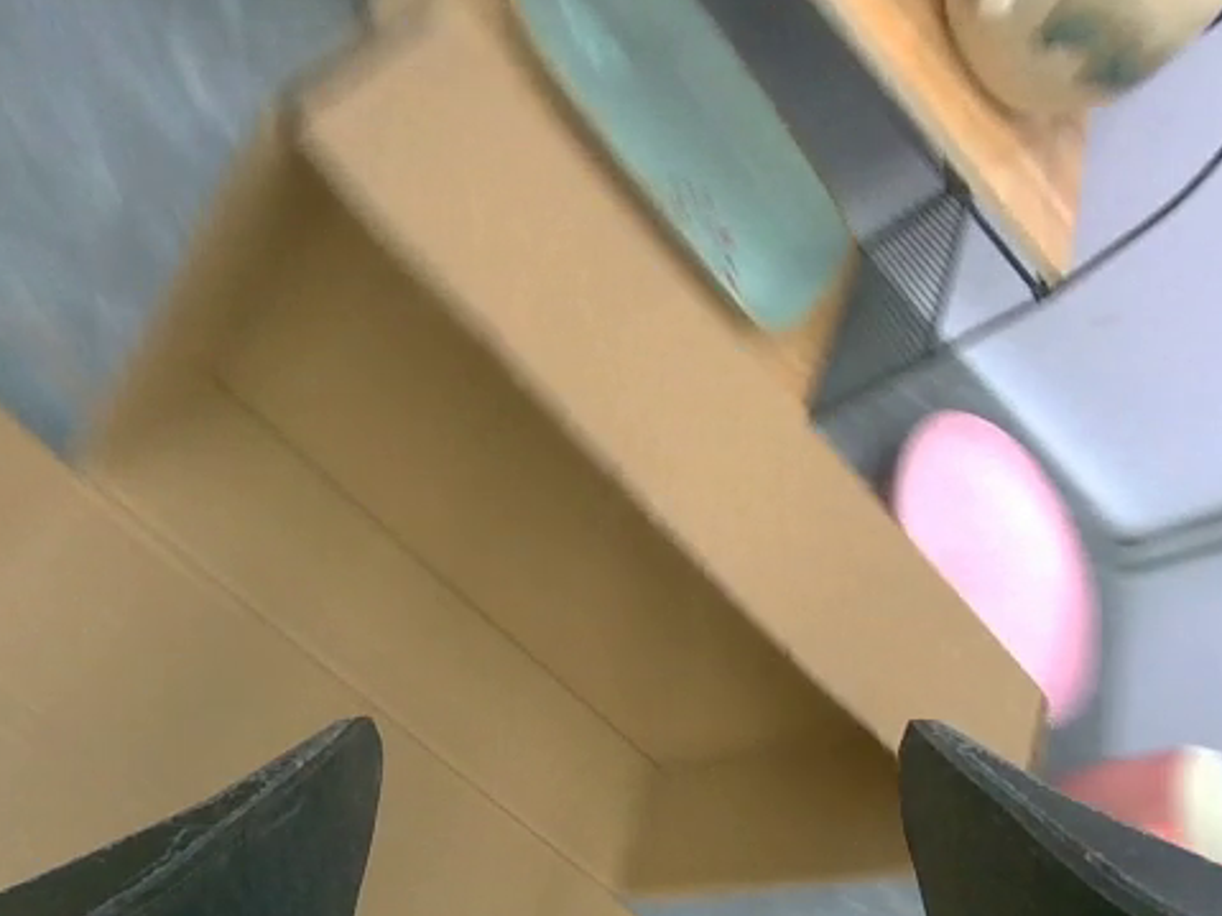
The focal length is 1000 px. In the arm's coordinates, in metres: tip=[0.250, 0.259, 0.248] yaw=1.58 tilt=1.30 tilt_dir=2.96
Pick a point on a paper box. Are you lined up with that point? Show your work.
Paper box: at (445, 468)
Where the gripper would land if it went straight down: (250, 876)
Gap right in the image ≈ 0.031 m
Gap up in the image ≈ 0.132 m
Image right, in the arm's axes = (cos(yaw), sin(yaw)) = (cos(1.58), sin(1.58)) = (-0.009, 1.000)
Image up, in the arm's axes = (-sin(yaw), cos(yaw)) = (-1.000, -0.009)
Move = gap right * image right + gap up * image up = 0.031 * (-0.009, 1.000) + 0.132 * (-1.000, -0.009) = (-0.132, 0.030) m
Target = tip + move = (0.250, 0.259) + (-0.132, 0.030) = (0.118, 0.289) m
Length of the move = sqrt((-0.132)^2 + 0.030^2) = 0.135 m
Lined up (within 0.02 m)? 0.135 >= 0.02, so no
